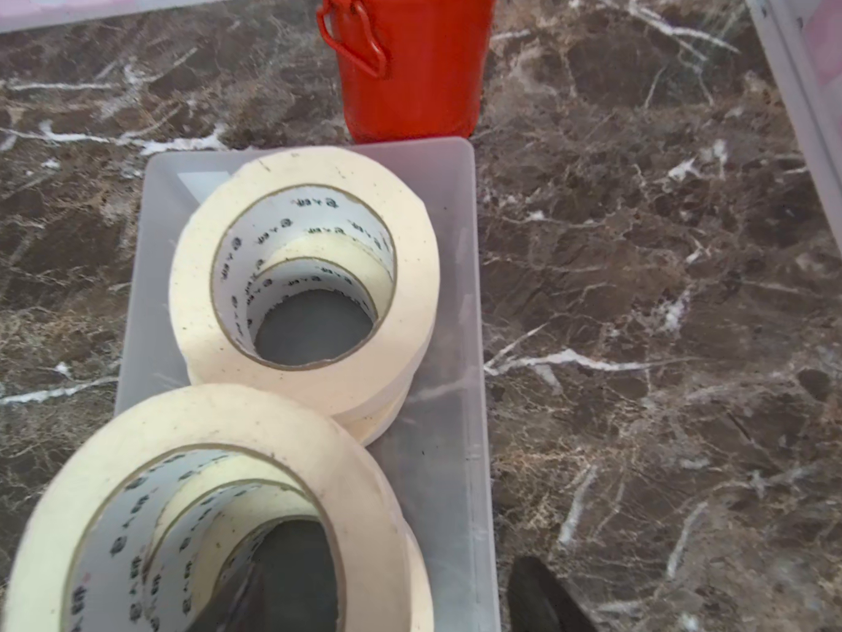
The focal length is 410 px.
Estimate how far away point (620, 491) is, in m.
0.219
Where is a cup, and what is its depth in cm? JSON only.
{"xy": [405, 61], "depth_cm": 20.6}
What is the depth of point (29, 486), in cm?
23.9
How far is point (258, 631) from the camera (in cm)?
8.4
